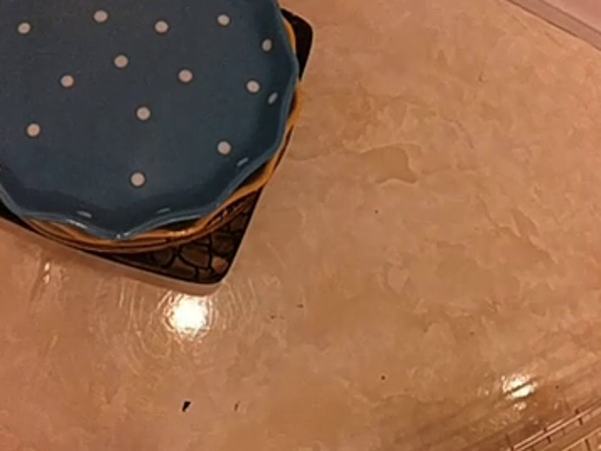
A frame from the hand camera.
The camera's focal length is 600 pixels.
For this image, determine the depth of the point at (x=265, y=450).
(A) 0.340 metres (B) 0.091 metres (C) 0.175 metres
(A) 0.340 metres

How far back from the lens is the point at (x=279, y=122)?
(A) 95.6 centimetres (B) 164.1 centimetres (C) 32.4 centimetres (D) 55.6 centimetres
(C) 32.4 centimetres

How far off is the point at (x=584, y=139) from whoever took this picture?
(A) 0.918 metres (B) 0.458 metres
(B) 0.458 metres

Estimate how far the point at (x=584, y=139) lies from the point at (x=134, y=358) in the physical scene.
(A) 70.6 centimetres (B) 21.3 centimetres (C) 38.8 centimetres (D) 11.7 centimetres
(C) 38.8 centimetres

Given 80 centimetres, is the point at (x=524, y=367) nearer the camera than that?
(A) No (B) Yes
(B) Yes

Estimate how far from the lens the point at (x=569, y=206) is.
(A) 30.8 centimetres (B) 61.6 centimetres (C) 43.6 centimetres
(C) 43.6 centimetres

